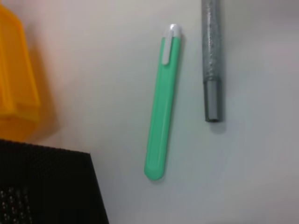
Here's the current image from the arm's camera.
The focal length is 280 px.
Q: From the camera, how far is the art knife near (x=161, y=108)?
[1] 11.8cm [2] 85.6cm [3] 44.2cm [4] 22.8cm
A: [4]
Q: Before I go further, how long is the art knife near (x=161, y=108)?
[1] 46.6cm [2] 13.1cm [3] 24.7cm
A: [2]
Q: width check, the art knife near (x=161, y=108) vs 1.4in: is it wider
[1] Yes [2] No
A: [2]
